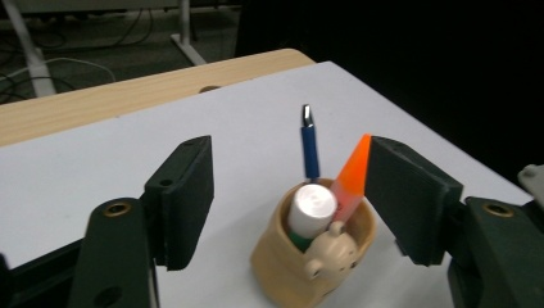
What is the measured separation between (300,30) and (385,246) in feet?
3.697

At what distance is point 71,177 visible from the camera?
26.2 centimetres

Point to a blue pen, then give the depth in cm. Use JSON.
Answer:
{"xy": [309, 151], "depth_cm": 20.1}

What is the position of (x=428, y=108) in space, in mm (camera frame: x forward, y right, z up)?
(757, 435, 123)

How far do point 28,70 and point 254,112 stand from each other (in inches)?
54.72

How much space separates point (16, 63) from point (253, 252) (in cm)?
162.4

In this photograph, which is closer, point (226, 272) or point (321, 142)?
point (226, 272)

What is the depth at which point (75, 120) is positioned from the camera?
0.337 metres

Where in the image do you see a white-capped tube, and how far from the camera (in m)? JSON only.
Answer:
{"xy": [312, 204], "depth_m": 0.168}

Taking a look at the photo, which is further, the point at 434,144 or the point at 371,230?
the point at 434,144

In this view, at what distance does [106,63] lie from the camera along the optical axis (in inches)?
55.55

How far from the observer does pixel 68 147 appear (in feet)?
0.936

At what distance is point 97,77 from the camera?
1322 mm

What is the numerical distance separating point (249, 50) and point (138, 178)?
3.972 feet

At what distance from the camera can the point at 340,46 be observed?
39.92 inches

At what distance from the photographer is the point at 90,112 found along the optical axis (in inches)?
13.81

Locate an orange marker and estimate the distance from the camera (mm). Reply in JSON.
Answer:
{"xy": [351, 178], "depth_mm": 195}

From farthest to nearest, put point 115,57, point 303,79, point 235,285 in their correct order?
point 115,57
point 303,79
point 235,285

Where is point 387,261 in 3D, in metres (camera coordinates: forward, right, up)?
(0.269, 0.114, -0.105)

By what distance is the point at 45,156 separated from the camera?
0.272 m
